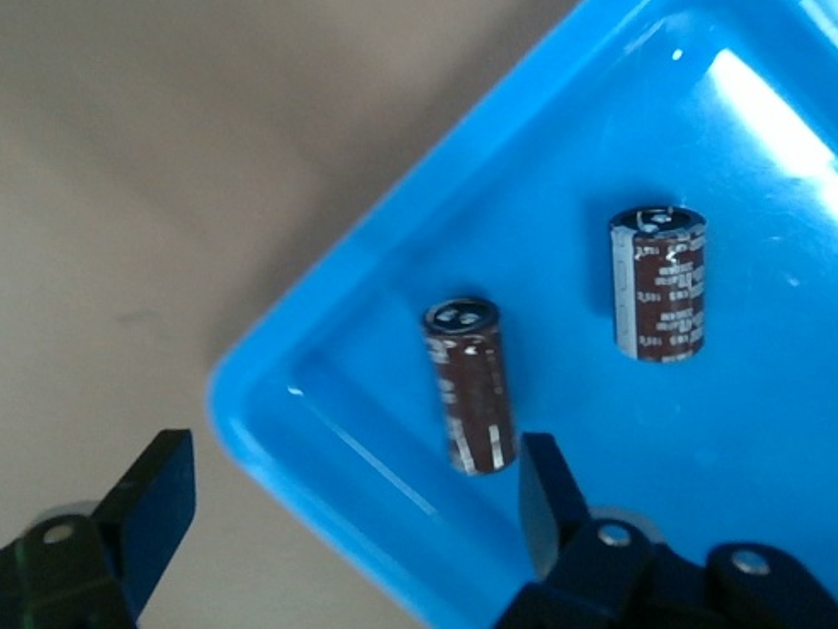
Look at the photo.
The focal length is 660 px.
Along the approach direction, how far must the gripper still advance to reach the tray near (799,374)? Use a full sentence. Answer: Depth-wise, along the approach, the tray near (799,374) lies in front of the fingers by 0.078 m.
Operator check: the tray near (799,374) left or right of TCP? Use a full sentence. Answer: In this image, the tray near (799,374) sits on the gripper's right.
